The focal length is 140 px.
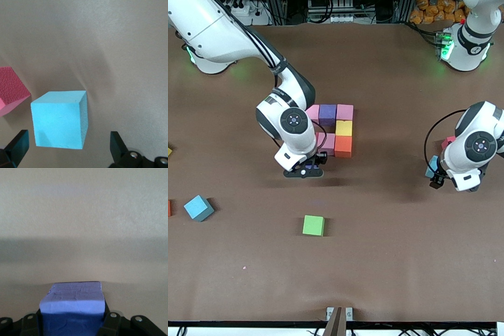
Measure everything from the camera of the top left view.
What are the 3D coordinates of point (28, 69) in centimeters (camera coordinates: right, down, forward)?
(-9.0, -2.4, 22.2)

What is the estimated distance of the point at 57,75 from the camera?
0.22 metres

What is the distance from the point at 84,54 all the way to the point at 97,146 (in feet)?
0.49

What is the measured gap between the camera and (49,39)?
20.8 cm

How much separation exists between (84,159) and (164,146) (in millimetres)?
128

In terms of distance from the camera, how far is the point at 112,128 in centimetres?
21.8

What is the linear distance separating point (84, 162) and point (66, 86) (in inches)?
5.36

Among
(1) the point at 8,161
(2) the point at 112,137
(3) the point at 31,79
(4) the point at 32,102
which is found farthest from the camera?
(3) the point at 31,79

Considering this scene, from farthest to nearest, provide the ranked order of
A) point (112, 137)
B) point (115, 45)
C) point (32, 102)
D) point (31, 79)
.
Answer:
1. point (31, 79)
2. point (115, 45)
3. point (32, 102)
4. point (112, 137)

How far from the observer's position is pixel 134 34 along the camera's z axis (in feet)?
0.62

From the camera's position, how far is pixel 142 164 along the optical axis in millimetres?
99

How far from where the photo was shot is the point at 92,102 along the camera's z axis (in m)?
0.21

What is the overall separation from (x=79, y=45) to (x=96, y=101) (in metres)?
0.09

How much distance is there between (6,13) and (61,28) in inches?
3.67

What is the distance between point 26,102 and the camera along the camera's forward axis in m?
0.23

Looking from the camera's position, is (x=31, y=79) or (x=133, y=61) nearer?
(x=133, y=61)

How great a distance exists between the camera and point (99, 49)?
200mm

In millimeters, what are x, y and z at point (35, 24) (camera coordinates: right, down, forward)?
(-73, -91, 207)

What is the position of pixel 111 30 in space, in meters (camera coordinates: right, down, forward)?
(0.037, -0.074, 0.194)

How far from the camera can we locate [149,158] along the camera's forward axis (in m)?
0.22

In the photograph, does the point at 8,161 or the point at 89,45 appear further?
the point at 89,45

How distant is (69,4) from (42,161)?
0.878ft
